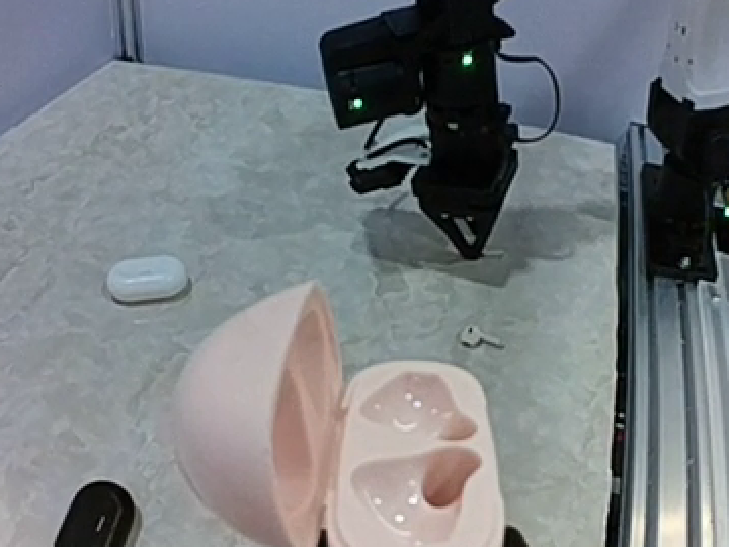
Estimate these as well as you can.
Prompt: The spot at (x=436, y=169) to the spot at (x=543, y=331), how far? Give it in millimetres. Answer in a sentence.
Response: Measured point to point, the spot at (x=436, y=169) and the spot at (x=543, y=331) are 154 mm apart.

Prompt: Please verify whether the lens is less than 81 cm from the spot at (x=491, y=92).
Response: Yes

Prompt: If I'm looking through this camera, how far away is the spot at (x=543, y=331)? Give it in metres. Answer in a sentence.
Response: The spot at (x=543, y=331) is at a depth of 0.536 m.

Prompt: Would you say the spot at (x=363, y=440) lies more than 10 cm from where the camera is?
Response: No

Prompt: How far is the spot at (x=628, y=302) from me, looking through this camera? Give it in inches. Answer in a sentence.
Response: The spot at (x=628, y=302) lies at roughly 22.8 in from the camera.

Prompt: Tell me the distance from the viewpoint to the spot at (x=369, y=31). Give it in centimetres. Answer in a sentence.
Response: The z-distance from the camera to the spot at (x=369, y=31) is 47.2 cm.

